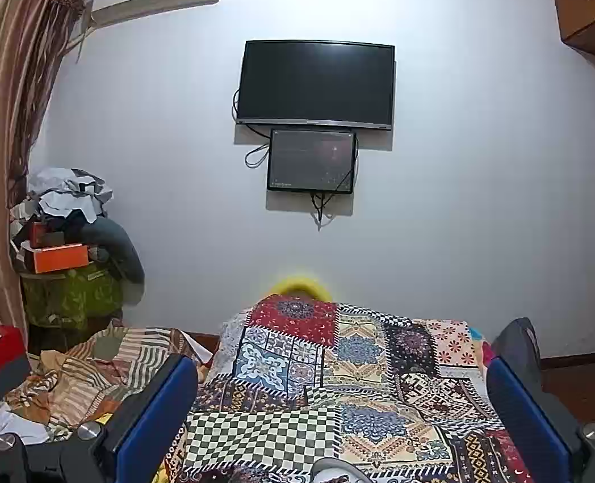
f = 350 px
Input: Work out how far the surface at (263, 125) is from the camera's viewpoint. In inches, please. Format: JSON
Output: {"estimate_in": 64.7}
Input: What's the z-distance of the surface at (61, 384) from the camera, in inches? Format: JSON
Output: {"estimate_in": 30.3}
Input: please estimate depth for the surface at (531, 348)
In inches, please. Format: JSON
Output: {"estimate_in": 56.2}
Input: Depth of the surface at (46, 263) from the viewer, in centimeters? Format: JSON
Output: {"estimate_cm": 128.9}
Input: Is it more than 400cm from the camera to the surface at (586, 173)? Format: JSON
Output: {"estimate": false}
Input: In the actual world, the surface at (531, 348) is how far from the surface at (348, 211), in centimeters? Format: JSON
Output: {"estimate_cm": 118.7}
